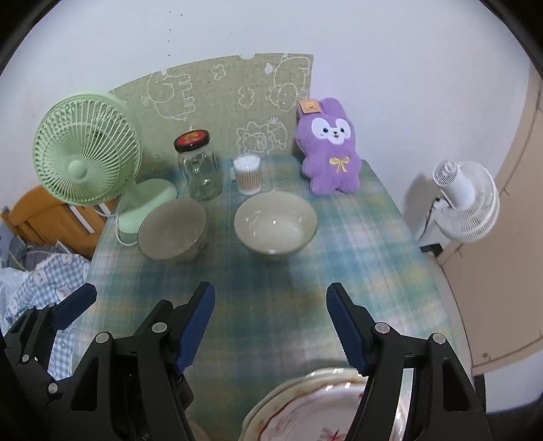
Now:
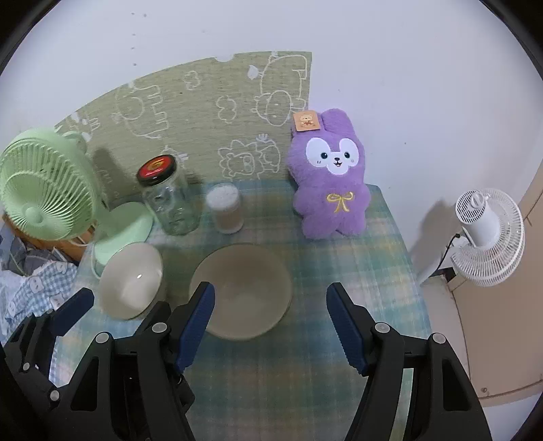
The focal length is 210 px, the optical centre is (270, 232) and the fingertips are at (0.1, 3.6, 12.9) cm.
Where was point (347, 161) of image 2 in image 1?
[342, 134]
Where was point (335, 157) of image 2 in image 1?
[333, 131]
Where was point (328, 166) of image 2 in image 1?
[329, 137]
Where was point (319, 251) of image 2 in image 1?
[326, 203]
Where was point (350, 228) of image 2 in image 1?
[348, 185]
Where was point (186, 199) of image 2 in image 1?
[215, 166]
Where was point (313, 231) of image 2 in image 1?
[320, 186]
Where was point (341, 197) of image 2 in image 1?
[340, 160]
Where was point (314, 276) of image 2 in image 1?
[326, 220]
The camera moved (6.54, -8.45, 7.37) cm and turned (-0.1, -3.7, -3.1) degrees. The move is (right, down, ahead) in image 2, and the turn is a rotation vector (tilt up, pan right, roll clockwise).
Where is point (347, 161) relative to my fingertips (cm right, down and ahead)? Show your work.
Match in image 1: (342, 134)
Lens distortion: too large to triangulate
Depth: about 29.8 cm
Right of the camera: about 12.0 cm
Down from the camera: about -11.1 cm
From the fingertips = (right, down, depth) - fingertips = (12.0, -11.1, 29.8) - (0.1, 3.6, 12.9) = (11.9, -14.7, 16.9) cm
Would closing now pinch that exact spot? no
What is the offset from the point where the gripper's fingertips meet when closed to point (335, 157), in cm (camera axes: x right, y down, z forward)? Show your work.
Match in image 1: (333, 131)
Lens distortion: too large to triangulate
Depth: about 29.6 cm
Right of the camera: about 10.0 cm
Down from the camera: about -11.6 cm
From the fingertips = (right, down, depth) - fingertips = (10.0, -11.6, 29.6) - (0.1, 3.6, 12.9) = (9.9, -15.2, 16.7) cm
Would closing now pinch that exact spot? no
